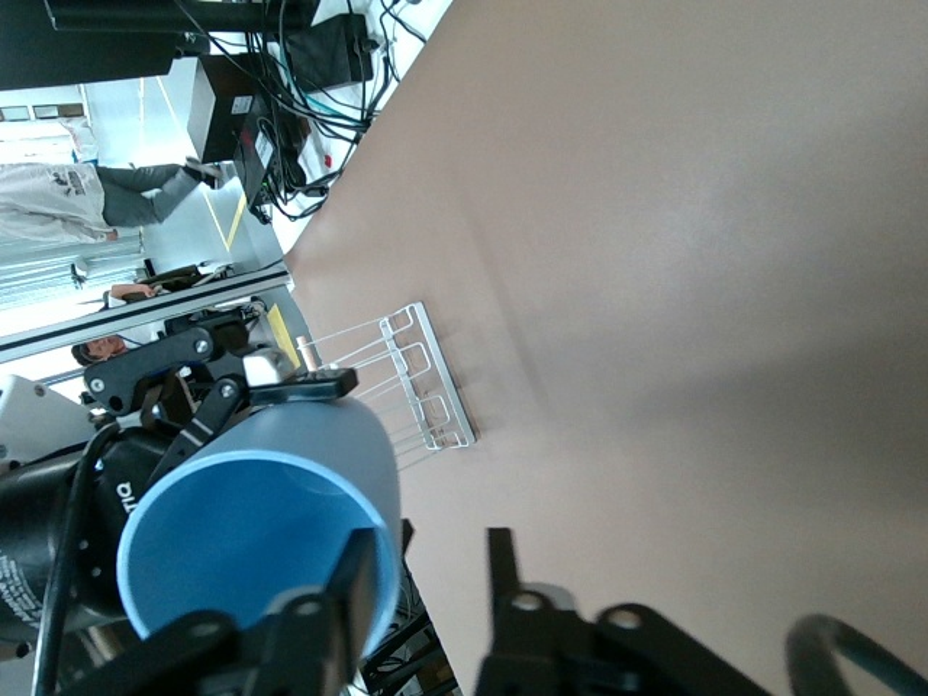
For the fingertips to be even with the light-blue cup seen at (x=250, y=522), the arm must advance 4 cm.
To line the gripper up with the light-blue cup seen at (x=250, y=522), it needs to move 7 cm to the left.
